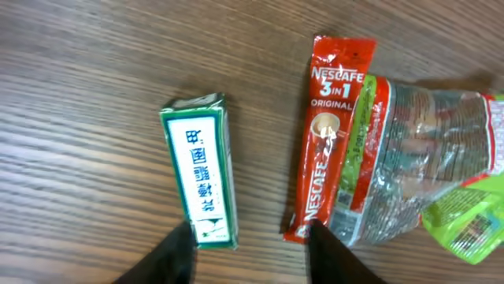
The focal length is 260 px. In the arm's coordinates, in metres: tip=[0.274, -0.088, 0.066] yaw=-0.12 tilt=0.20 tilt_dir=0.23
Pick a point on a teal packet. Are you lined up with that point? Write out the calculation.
Teal packet: at (205, 209)
Where the gripper would land: (228, 148)
Offset right in the image ≈ -0.017 m
Offset up in the image ≈ -0.020 m
Image right, in the arm's axes = (cos(yaw), sin(yaw)) = (cos(-0.12), sin(-0.12)) = (0.993, -0.120)
Image up, in the arm's axes = (-sin(yaw), cos(yaw)) = (0.120, 0.993)
Move = offset right · image right + offset up · image up = -0.017 · (0.993, -0.120) + (-0.020) · (0.120, 0.993) = (-0.019, -0.018) m
Target = tip + move = (0.274, -0.088) + (-0.019, -0.018) = (0.255, -0.106) m
Distance to move = √((-0.019)² + (-0.018)²) = 0.026 m
Lined up (within 0.02 m)? 0.026 ≥ 0.02, so no
